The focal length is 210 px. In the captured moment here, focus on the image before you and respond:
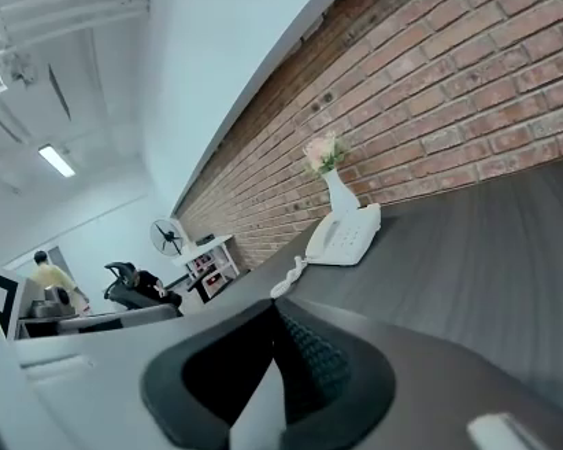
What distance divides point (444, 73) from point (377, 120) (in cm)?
25.0

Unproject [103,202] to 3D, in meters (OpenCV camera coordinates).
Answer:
(-3.418, -0.352, 3.228)

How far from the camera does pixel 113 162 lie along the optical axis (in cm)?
334.6

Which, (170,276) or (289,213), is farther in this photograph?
(170,276)

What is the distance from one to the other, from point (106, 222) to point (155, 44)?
3429 mm

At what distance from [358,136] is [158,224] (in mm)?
3935

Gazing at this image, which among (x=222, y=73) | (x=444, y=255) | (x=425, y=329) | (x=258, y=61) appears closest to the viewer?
(x=425, y=329)

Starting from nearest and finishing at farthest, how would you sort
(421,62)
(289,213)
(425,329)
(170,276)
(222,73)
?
(425,329) → (421,62) → (222,73) → (289,213) → (170,276)

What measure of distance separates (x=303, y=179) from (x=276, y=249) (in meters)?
0.696

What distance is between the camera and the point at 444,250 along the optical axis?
346 mm

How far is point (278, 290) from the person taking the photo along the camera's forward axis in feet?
1.786

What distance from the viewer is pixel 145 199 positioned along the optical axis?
3.587 metres

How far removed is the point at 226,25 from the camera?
621 mm

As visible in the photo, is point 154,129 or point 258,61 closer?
point 258,61

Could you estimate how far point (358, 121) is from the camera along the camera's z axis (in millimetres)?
642

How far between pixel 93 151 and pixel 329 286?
439.6 centimetres

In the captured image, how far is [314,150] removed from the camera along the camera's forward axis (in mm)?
676

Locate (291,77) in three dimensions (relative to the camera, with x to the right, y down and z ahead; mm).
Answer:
(42, -603, 726)

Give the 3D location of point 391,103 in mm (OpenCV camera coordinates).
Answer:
(344, -368, 533)

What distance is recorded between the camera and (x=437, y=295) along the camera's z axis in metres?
0.271

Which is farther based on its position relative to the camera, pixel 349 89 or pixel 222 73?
pixel 222 73

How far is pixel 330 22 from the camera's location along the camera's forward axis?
1.624 feet

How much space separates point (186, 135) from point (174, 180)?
1.095 metres
